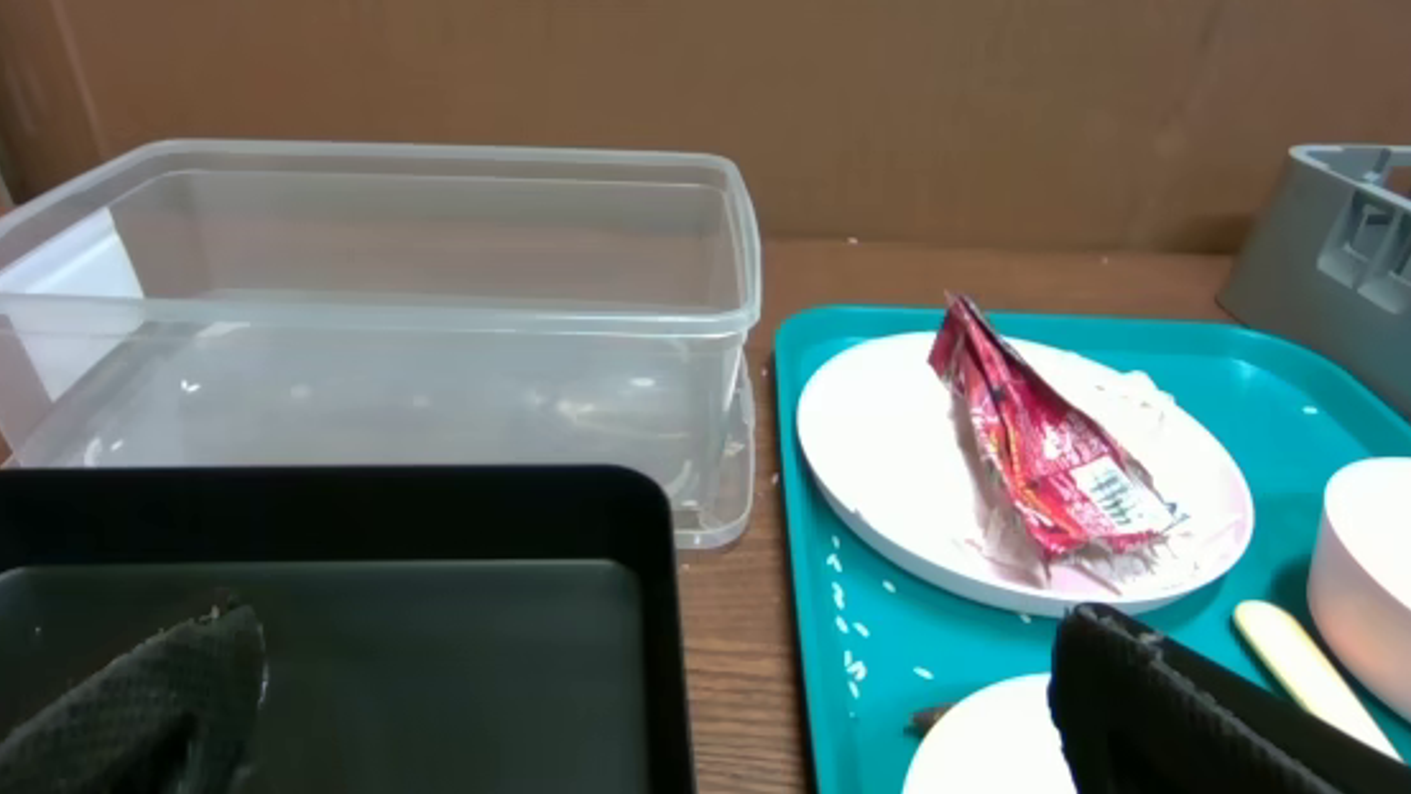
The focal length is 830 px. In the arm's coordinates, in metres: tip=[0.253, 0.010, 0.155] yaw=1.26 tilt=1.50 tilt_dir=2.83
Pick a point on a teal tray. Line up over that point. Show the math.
Teal tray: pixel (838, 624)
Where the gripper would land: below the picture
Gap right in the picture ≈ 0.071 m
Gap up in the picture ≈ 0.144 m
Picture right, in the arm's axes = (cos(yaw), sin(yaw)) = (cos(1.26), sin(1.26)) = (0.306, 0.952)
Picture up, in the arm's axes = (-sin(yaw), cos(yaw)) = (-0.952, 0.306)
Move = gap right × picture right + gap up × picture up = 0.071 × (0.306, 0.952) + 0.144 × (-0.952, 0.306) = (-0.115, 0.112) m
New position = tip + move = (0.253, 0.010) + (-0.115, 0.112) = (0.138, 0.122) m
Length of the move = √((-0.115)² + 0.112²) = 0.161 m
Already lined up (within 0.02 m)? 0.161 ≥ 0.02, so no
